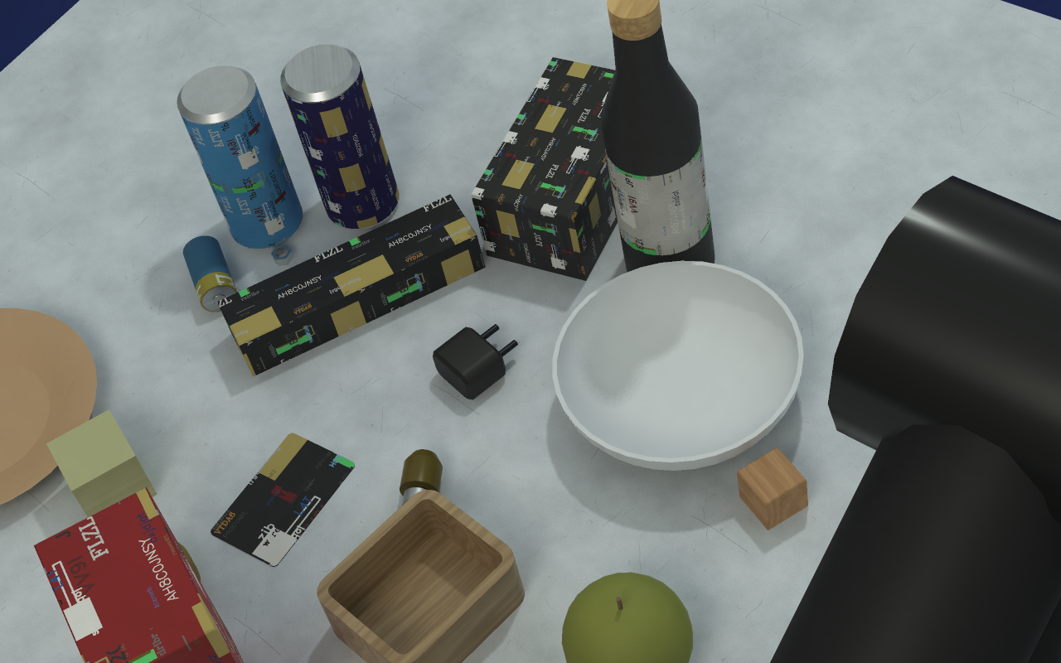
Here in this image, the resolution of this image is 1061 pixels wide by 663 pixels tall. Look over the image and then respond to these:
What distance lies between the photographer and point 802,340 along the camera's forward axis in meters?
1.19

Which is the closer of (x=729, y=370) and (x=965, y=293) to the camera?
(x=965, y=293)

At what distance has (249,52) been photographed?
1439 millimetres

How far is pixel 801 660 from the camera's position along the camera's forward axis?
2.050ft

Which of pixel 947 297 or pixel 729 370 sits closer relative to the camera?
pixel 947 297

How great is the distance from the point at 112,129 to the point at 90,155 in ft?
0.09

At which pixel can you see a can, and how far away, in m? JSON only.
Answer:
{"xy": [341, 135], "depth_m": 1.230}

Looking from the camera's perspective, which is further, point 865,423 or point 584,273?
point 584,273

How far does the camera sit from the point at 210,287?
126.1 centimetres

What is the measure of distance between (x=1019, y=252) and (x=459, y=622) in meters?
0.52

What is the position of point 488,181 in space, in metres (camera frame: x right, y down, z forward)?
(-0.028, -0.099, 1.229)

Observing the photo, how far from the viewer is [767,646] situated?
3.484ft

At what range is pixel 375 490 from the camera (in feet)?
3.84

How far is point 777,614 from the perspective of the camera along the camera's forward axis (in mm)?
1074

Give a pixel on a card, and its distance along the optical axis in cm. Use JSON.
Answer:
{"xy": [283, 499], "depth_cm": 117.5}

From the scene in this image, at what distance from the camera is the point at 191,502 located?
118.5 cm

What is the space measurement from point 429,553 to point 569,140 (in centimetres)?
29.6

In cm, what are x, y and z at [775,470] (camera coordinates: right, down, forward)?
(14.4, 8.2, 109.9)

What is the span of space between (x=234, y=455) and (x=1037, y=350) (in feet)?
2.31
